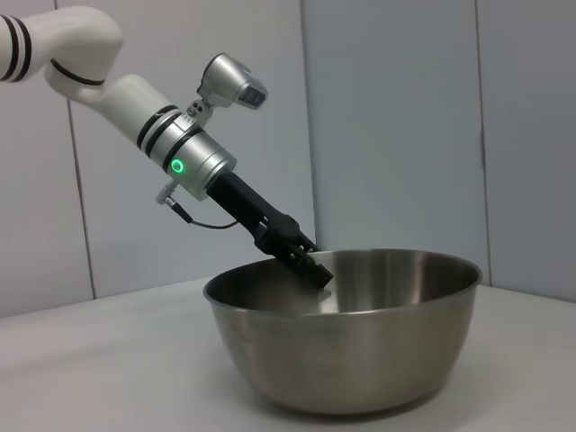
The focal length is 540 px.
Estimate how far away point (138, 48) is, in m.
0.824
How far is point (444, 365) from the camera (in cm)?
38.7
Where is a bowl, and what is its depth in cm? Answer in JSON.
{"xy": [347, 338], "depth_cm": 35.0}
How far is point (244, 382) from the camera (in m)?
0.470
